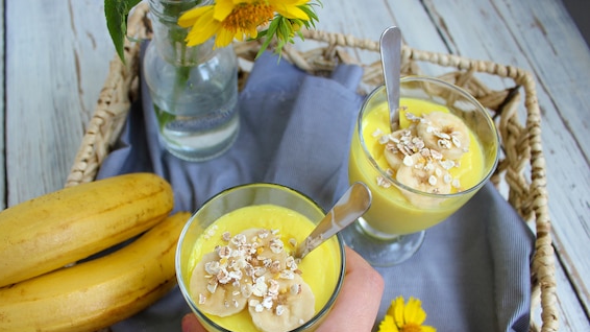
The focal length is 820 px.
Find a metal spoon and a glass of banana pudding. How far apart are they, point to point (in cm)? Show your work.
Metal spoon: at (391, 70), depth ≈ 46.4 cm
Glass of banana pudding: at (416, 164), depth ≈ 45.4 cm
Gap across the image ≈ 5.5 cm
Depth gap = 46.4 − 45.4 = 1.0 cm
Total distance = √(gap across the image² + depth gap²) = √(5.5² + 1.0²) = 5.6 cm
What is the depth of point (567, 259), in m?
0.558
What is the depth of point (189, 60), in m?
0.464
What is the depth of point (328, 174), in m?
0.524
